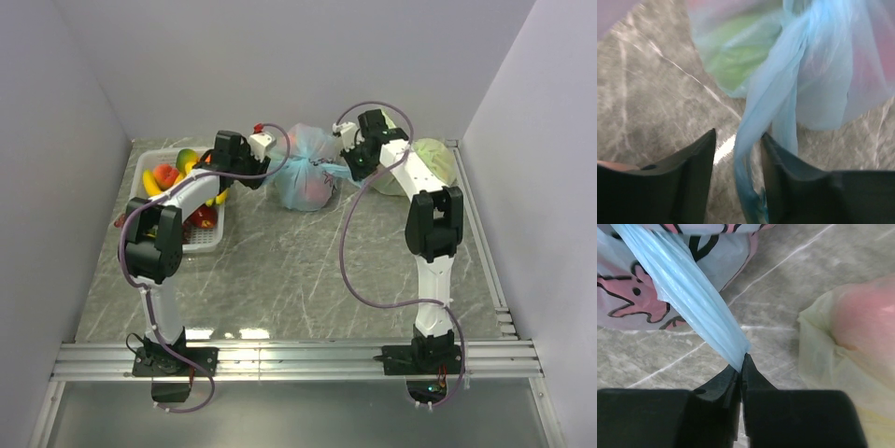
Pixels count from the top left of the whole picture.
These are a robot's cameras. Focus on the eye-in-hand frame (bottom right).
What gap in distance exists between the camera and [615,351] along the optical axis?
230 mm

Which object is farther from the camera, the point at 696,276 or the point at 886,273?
the point at 886,273

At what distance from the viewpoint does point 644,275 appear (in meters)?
0.10

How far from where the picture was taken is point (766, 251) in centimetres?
19.7

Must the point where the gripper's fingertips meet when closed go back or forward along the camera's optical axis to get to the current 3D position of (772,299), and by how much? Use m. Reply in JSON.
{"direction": "forward", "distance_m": 0.066}

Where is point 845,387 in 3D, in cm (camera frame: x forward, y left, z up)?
(16.5, -8.7, -4.8)

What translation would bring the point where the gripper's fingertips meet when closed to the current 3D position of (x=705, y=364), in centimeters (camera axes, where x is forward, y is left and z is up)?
(9.3, 5.3, -2.1)

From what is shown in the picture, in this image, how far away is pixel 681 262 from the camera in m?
0.10

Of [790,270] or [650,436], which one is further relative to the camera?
[790,270]

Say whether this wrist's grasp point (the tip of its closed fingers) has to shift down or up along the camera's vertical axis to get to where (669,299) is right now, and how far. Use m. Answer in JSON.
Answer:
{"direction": "up", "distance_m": 0.038}

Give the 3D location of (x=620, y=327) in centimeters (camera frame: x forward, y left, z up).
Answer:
(12.4, 8.8, 0.5)

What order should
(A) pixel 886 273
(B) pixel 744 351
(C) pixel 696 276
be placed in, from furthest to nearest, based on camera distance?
(A) pixel 886 273 > (B) pixel 744 351 > (C) pixel 696 276

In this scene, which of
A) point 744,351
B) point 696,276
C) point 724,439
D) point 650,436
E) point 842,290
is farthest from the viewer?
point 842,290

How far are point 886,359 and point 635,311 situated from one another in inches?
7.33

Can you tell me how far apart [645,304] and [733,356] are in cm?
6.4

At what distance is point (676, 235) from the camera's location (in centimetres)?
9.8

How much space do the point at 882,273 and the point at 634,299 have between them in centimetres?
25.0

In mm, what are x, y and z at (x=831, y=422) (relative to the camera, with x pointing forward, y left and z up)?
(30, -14, -15)

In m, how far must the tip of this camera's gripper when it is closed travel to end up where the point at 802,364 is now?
0.10

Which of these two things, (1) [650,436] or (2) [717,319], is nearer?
(1) [650,436]

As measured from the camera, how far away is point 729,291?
211 mm

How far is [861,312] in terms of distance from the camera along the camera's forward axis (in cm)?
16.1

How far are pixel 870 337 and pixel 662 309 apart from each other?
16.5 centimetres

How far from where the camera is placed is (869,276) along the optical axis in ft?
0.69

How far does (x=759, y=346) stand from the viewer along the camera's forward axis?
0.24 meters

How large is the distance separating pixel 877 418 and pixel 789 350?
0.12 m

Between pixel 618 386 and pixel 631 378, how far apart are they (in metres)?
0.03
